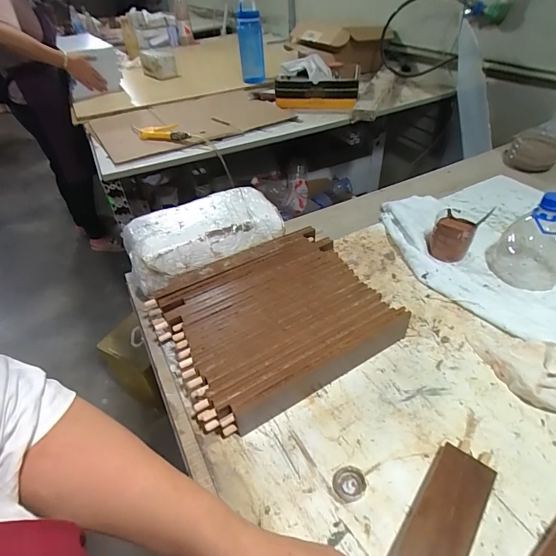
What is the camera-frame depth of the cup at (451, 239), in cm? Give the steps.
Edges: (460, 218), (440, 260)
Actual size across the view ≈ 7.9 cm
Size in pixels = √((460 − 440)² + (260 − 218)²) = 47 px
Focal length ≈ 360 px
Distance = focal length × actual size ÷ size in pixels = 360 × 7.9 ÷ 47 = 60.5 cm
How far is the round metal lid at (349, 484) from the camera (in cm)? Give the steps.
Edges: (349, 466), (349, 503)
Actual size across the view ≈ 3.7 cm
Size in pixels = 503 − 466 = 37 px
Distance = focal length × actual size ÷ size in pixels = 360 × 3.7 ÷ 37 = 36.0 cm
